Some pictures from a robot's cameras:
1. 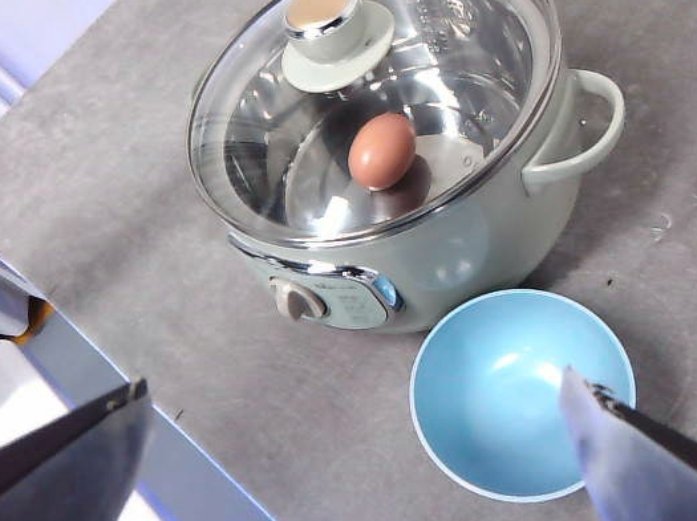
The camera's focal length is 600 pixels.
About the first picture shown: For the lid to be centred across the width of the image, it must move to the left.
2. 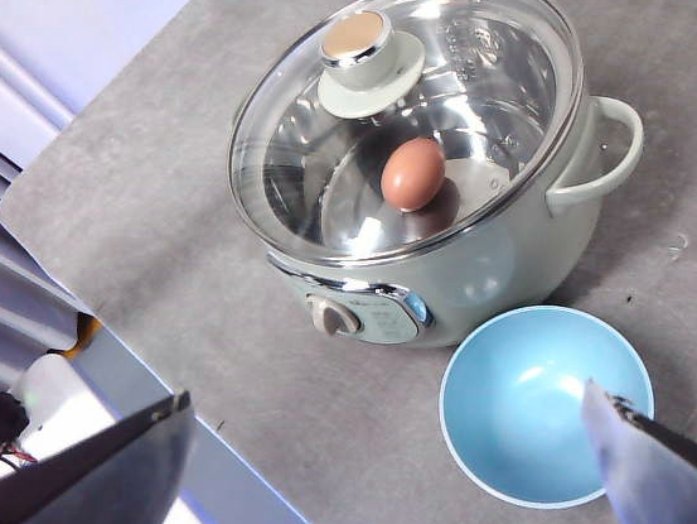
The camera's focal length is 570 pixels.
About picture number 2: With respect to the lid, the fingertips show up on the left side of the frame.
